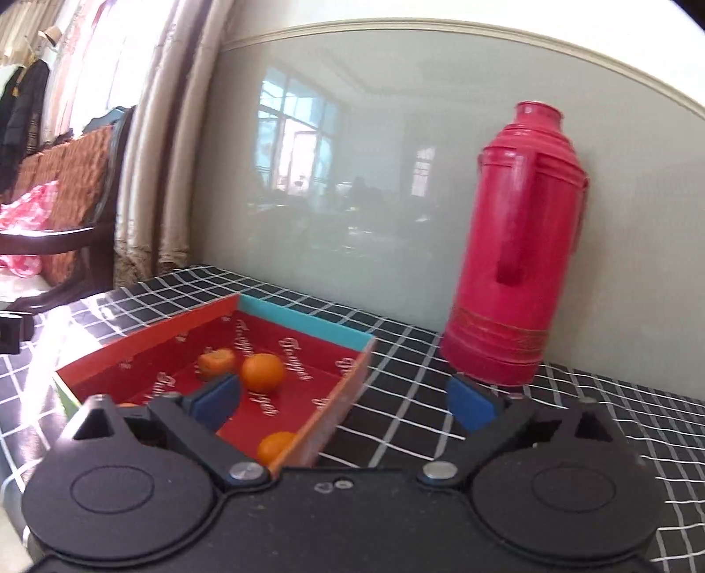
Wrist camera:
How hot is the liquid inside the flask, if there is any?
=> The photo can't show that.
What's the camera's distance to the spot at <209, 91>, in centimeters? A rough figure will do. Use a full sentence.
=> The estimated depth of the spot at <209, 91> from the camera is 62 centimetres.
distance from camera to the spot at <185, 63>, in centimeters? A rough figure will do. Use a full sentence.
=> The spot at <185, 63> appears at a camera distance of 50 centimetres.
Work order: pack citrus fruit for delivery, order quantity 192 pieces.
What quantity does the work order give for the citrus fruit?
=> 192 pieces
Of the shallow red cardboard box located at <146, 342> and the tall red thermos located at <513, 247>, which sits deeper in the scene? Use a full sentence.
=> As for the shallow red cardboard box located at <146, 342> and the tall red thermos located at <513, 247>, the farther away is the tall red thermos.
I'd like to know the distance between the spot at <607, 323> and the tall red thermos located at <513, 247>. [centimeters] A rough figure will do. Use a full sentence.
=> The estimated distance from the tall red thermos located at <513, 247> to the spot at <607, 323> is 29 centimetres.
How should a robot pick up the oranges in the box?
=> Grip each one gently around its sides so the skin isn't bruised or split.
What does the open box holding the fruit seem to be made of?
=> Cardboard
